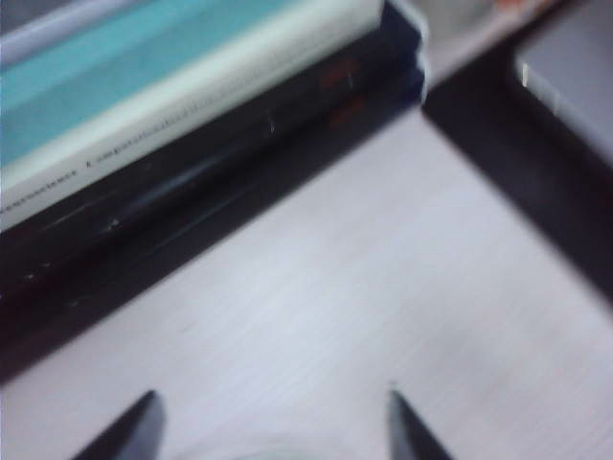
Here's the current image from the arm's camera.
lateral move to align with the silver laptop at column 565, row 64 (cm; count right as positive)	16.1
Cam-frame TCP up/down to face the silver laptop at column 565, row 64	up
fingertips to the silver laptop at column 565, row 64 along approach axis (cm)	22.1
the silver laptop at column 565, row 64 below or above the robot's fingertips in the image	above
